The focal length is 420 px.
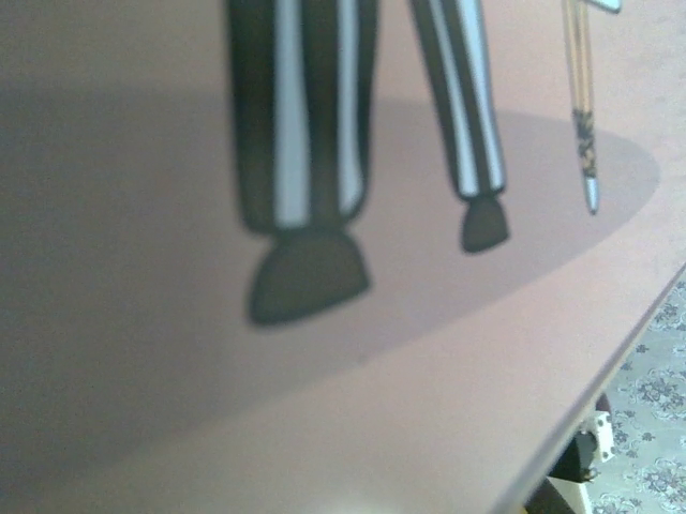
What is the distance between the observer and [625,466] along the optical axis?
0.552 m

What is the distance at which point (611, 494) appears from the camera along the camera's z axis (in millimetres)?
559

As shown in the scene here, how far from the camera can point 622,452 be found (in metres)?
0.554

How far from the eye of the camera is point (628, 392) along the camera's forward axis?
55.4cm
